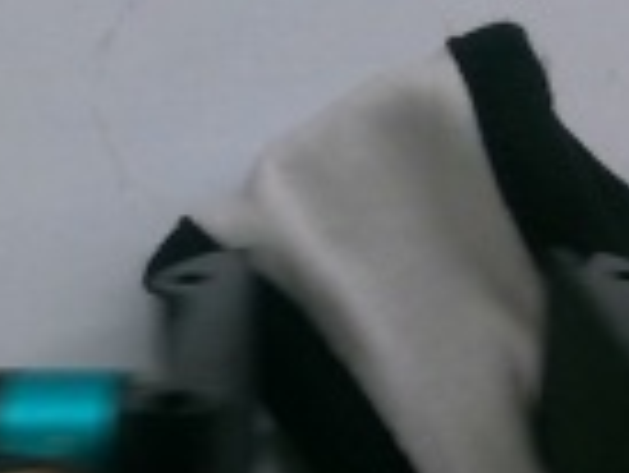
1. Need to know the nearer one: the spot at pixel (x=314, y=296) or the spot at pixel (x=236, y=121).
spot at pixel (x=314, y=296)
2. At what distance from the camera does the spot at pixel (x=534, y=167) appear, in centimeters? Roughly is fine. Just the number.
11
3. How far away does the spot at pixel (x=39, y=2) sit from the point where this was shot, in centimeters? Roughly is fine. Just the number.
14
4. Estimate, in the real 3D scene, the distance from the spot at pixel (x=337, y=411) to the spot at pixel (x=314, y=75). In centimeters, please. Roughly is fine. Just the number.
6
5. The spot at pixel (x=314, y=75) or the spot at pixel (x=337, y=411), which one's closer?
spot at pixel (x=337, y=411)
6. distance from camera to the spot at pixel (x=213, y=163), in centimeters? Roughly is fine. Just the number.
13
